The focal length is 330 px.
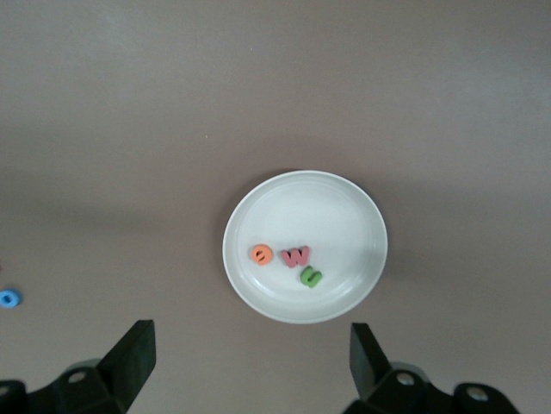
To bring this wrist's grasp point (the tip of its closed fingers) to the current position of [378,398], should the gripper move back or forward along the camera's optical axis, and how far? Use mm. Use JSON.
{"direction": "back", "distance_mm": 68}

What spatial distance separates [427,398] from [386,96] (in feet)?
1.117

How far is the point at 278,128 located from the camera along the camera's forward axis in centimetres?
38.2

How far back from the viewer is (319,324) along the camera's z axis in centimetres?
45.7

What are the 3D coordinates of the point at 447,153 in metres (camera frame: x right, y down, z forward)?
(0.202, -0.065, 0.394)

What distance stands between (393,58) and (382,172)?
0.418 feet

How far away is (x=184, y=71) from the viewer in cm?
36.3

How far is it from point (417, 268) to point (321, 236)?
0.137 m

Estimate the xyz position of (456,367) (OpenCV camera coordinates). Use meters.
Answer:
(0.261, 0.232, 0.481)

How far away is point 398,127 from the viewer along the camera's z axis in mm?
384

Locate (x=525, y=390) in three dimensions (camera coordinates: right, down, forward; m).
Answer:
(0.370, 0.271, 0.494)

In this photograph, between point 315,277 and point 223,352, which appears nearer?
point 315,277

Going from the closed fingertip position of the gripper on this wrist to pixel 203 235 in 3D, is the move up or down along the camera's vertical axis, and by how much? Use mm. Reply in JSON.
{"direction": "up", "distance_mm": 25}

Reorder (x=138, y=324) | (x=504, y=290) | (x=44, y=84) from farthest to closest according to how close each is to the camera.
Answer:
(x=504, y=290) → (x=44, y=84) → (x=138, y=324)

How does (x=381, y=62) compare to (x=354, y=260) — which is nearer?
(x=381, y=62)

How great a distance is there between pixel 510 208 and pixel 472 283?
0.358 ft

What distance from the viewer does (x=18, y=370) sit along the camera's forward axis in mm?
470

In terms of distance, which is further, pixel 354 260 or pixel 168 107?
pixel 354 260

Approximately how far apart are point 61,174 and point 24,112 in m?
0.076

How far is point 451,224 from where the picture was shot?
1.376 feet

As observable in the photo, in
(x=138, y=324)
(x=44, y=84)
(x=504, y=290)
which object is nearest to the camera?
(x=138, y=324)

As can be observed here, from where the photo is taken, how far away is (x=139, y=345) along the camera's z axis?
133 mm

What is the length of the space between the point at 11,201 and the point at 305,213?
35.6 cm

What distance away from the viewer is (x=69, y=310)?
17.50 inches

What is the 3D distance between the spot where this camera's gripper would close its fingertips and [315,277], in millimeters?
270

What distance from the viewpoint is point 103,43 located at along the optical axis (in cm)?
35.3

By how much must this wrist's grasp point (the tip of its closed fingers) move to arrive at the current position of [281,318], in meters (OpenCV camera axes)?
(0.015, 0.082, 0.264)
